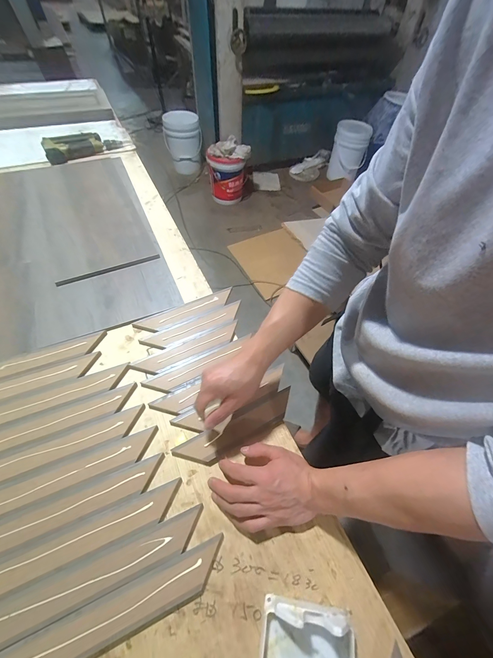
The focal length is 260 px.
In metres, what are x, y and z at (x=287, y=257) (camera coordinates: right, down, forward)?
(0.314, -0.507, 1.971)

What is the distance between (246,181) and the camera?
2625 millimetres

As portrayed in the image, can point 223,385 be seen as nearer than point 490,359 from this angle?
No

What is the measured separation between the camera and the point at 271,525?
1.119ft

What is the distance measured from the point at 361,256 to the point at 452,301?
16.0 centimetres

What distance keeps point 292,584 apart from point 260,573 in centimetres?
4.4

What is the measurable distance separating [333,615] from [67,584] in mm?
327

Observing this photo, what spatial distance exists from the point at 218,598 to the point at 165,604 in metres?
0.065

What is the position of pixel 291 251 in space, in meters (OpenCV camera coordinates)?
(0.349, -0.565, 2.017)

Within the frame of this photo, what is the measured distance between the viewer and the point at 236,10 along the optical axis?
1950mm

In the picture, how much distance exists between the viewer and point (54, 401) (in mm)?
450

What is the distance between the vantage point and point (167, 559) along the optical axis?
1.073ft

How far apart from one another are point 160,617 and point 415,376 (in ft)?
1.402

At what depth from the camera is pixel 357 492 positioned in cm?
28.7

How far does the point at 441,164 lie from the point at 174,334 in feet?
1.524

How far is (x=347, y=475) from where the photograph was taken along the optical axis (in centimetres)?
31.4

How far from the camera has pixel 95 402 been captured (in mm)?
451

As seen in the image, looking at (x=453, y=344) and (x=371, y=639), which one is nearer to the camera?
(x=453, y=344)

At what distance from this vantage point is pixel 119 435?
0.420m

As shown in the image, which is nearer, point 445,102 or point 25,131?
point 445,102

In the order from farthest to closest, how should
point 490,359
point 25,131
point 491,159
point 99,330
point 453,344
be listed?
point 25,131 → point 99,330 → point 453,344 → point 490,359 → point 491,159

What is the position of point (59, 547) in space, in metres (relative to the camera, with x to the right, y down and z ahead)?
(-0.246, 0.290, 0.333)

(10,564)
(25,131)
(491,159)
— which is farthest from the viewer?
(25,131)
